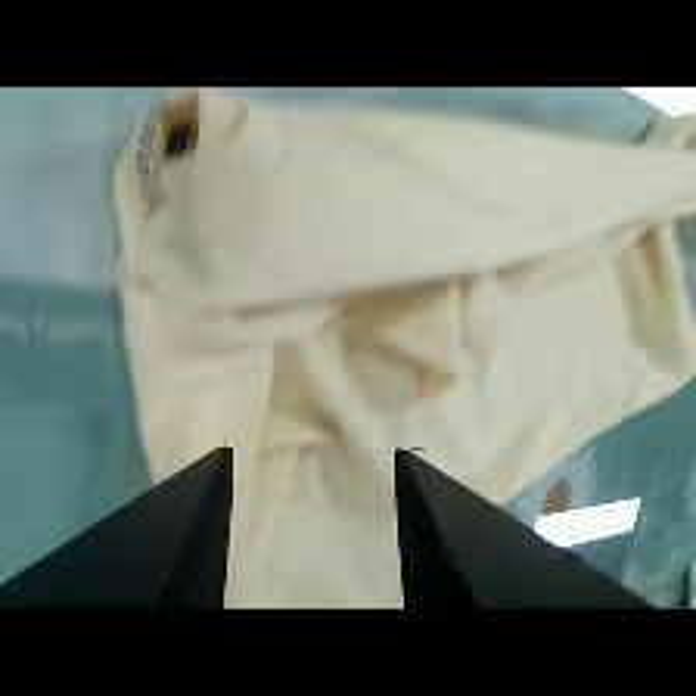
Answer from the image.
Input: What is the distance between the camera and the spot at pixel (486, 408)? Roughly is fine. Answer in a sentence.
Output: I'd say 48 cm.
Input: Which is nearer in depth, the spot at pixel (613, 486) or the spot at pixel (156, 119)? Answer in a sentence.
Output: That would be the spot at pixel (156, 119).
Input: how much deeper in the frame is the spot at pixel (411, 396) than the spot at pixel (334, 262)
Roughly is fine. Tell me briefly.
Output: By about 6 cm.
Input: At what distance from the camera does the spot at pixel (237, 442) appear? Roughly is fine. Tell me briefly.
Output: Roughly 35 cm.
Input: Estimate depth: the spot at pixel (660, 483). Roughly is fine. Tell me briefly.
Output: 70 cm.
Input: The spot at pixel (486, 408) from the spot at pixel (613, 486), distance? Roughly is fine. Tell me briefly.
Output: Approximately 22 cm.
